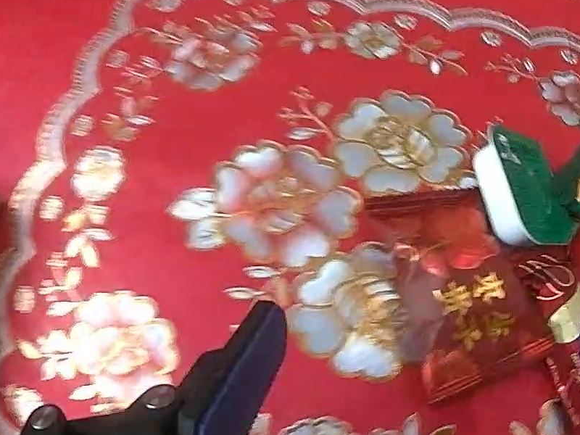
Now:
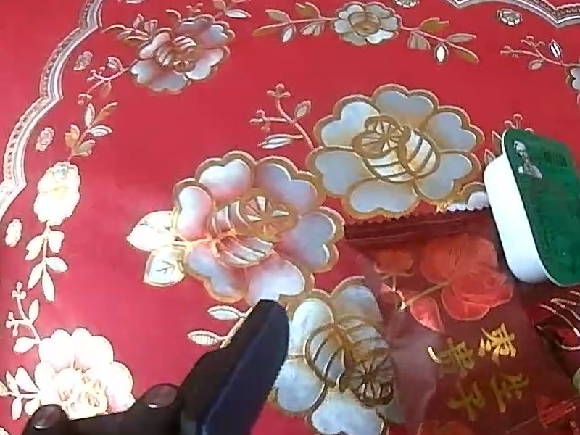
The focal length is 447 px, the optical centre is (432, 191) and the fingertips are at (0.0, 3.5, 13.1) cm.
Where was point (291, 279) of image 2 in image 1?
[317, 244]
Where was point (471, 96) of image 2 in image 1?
[461, 102]
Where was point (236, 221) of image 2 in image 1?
[270, 197]
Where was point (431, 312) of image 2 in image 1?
[436, 263]
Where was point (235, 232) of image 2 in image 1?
[269, 205]
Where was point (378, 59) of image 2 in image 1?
[383, 69]
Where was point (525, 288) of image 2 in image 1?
[508, 250]
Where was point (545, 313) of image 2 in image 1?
[524, 272]
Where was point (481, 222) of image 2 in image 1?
[473, 198]
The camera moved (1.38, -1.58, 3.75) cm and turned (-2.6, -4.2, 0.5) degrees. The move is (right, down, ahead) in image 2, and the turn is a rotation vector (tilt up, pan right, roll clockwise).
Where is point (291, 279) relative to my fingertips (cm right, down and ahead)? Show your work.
In image 1: (317, 244)
Lens distortion: small
With the camera's turn undone = (317, 244) rotated by (2.6, 4.2, -0.5) degrees = (352, 224)
Disparity in x = 352 − 291 = 61 px
Pixels from centre = 352 − 432 = -80 px
Depth = (focal length × move right − pixels from centre × move ahead) / disparity = (447 × 1.38 − (-80) × 3.75) / 61 = (616.86 − (-300)) / 61 = 916.86 / 61 = 15.0 cm
Right of the camera ≈ -5.0 cm
Down from the camera ≈ 3.1 cm
Offset = (right, down, depth) − fingertips = (-5.0, 3.1, 15.0) − (0.0, 3.5, 13.1) = (-5.0, -0.4, 1.9) cm
Between the fingers? no
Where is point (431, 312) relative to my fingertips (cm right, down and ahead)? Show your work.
In image 1: (436, 263)
Lens distortion: small
With the camera's turn undone = (436, 263) rotated by (2.6, 4.2, -0.5) degrees = (469, 242)
Disparity in y = 242 − 312 = -70 px
Pixels from centre = 242 − 191 = 51 px
Depth = (focal length × move down − pixels from centre × move ahead) / disparity = (447 × (-1.58) − 51 × 3.75) / (-70) = (-706.26 − 191.25) / (-70) = -897.51 / (-70) = 12.8 cm
Right of the camera = (x − centre x) × depth / focal length = (431 − 432) × 12.8 / 447 = 0.0 cm
Down from the camera = (y − centre y) × depth / focal length = (312 − 191) × 12.8 / 447 = 3.5 cm
Offset = (right, down, depth) − fingertips = (0.0, 3.5, 12.8) − (0.0, 3.5, 13.1) = (0.0, 0.0, -0.3) cm
Between the fingers? yes
